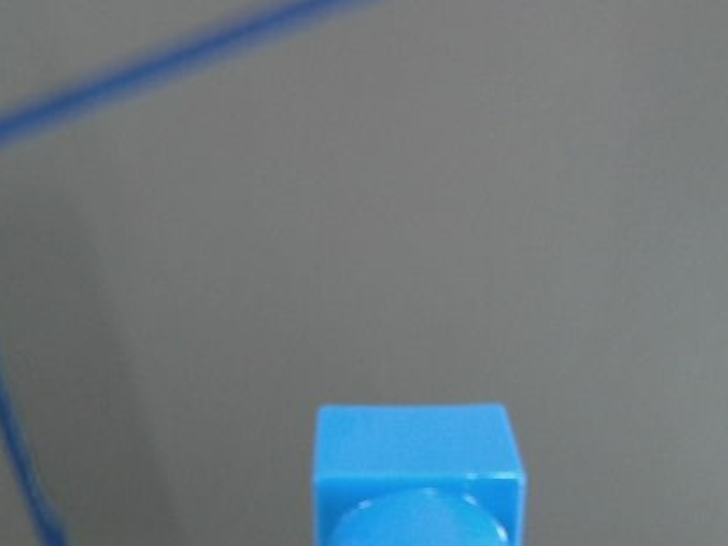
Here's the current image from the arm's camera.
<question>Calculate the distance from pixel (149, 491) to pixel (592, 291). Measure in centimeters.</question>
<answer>19.3</answer>
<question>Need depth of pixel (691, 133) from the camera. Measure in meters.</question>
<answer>0.322</answer>
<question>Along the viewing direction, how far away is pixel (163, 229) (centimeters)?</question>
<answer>32.1</answer>
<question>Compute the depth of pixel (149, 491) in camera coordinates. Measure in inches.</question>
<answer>13.1</answer>
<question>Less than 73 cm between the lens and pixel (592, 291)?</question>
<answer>Yes</answer>
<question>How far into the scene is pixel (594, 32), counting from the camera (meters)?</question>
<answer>0.318</answer>
